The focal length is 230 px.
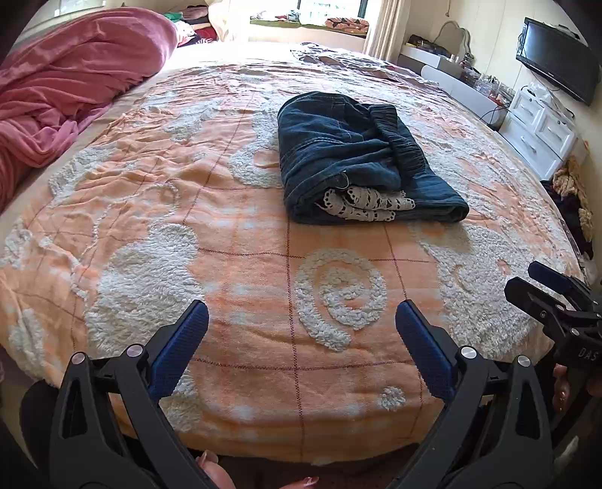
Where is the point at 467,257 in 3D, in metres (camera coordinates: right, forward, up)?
(0.161, 0.181, -0.017)

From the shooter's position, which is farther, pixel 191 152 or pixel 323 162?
pixel 191 152

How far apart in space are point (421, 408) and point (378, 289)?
3.59 inches

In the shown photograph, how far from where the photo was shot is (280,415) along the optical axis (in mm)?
99

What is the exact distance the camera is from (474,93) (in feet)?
3.65

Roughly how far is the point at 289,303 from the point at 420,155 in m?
0.19

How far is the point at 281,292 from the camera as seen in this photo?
0.14 m

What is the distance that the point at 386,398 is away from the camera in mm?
109

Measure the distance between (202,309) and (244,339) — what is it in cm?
3.2

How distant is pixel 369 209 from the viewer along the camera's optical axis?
0.18 metres

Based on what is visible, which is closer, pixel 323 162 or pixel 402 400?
pixel 402 400

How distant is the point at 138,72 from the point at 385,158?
77.8 cm

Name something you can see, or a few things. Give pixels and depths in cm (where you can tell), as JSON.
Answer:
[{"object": "wide bed", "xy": [263, 263], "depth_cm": 15.2}, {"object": "rumpled pink duvet", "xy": [75, 75]}]

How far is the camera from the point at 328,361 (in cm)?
11.9

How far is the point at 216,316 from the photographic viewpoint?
124 mm

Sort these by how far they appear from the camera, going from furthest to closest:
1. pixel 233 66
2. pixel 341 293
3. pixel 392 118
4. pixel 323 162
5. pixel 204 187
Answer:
1. pixel 233 66
2. pixel 392 118
3. pixel 204 187
4. pixel 323 162
5. pixel 341 293

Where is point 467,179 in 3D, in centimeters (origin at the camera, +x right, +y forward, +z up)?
(26.5, 28.8, 9.6)

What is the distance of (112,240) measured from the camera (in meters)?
0.14
